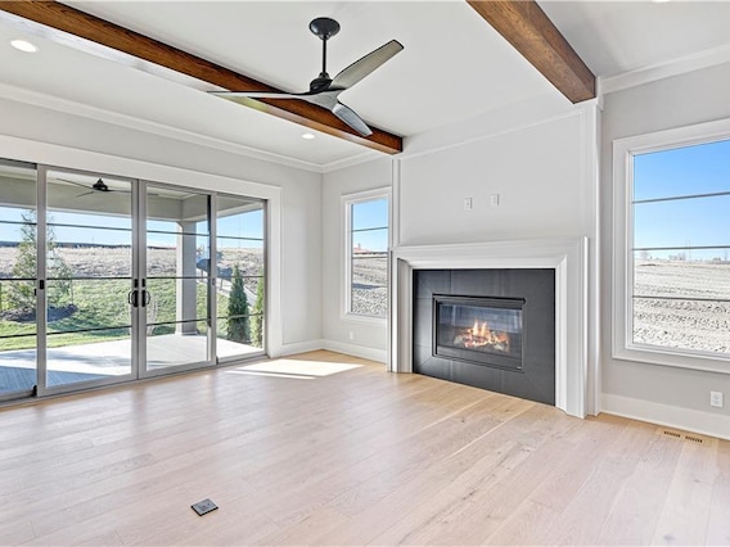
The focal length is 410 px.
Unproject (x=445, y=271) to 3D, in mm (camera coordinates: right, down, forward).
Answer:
(906, -21, 4711)

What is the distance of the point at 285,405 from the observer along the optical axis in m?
3.78

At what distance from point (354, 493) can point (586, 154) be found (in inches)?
130

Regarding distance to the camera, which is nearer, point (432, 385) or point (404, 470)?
point (404, 470)

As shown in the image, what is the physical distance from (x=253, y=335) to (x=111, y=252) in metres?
2.09

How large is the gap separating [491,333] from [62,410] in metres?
4.13

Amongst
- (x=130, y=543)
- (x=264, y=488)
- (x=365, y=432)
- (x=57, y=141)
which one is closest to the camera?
(x=130, y=543)

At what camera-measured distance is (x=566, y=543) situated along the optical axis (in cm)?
194

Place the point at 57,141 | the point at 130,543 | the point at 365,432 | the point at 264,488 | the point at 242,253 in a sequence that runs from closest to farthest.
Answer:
the point at 130,543
the point at 264,488
the point at 365,432
the point at 57,141
the point at 242,253

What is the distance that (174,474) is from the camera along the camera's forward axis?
249cm

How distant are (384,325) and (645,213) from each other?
318cm

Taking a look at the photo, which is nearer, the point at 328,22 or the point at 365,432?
the point at 328,22

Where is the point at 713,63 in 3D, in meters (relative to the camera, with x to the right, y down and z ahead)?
(2.63, -1.59, 3.20)

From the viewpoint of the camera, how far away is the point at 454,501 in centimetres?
226

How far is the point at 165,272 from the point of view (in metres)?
4.76

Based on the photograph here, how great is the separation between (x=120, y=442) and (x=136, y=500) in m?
0.87

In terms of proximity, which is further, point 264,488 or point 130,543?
point 264,488

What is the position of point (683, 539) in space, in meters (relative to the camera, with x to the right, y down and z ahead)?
(1.50, 1.26, 2.00)

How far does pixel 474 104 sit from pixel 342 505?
3.64 m

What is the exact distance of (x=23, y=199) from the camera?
3.83 meters

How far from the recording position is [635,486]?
245 centimetres

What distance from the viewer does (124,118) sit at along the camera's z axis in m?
4.23

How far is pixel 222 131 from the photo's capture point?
15.5 ft
